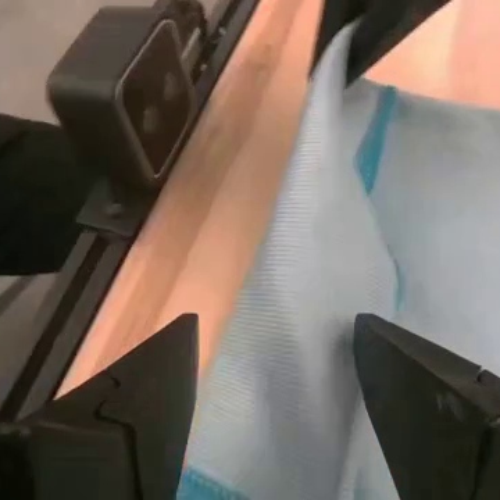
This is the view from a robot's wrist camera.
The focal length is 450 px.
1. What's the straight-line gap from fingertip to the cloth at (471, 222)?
Around 9.9 centimetres to the cloth at (471, 222).
